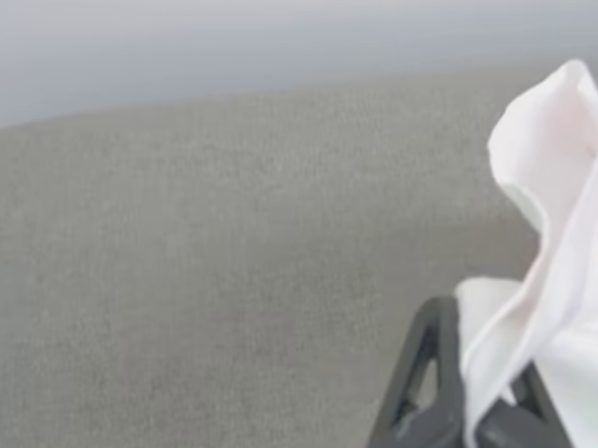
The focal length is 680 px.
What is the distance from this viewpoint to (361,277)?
0.428m

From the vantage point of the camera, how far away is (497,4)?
590 millimetres

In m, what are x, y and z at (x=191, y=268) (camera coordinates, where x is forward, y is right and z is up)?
(0.452, -0.064, -0.028)

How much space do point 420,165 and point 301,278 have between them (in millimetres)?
116

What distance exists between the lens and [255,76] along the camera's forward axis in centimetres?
65.8

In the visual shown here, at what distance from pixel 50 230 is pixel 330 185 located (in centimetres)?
18.0

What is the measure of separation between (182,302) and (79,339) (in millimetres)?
61

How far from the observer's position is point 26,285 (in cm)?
46.7

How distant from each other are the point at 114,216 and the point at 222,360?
0.428 feet

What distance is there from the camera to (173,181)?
49.1 cm

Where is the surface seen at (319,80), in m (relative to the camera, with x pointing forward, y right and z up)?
(0.663, 0.020, 0.137)

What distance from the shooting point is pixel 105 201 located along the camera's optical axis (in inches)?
19.33

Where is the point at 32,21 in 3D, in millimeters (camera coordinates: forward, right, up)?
(593, -204, 160)

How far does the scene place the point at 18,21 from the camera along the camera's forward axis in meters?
0.593

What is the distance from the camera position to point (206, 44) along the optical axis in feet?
2.035

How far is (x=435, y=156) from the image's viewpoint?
47.0cm

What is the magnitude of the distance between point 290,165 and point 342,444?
0.195 metres
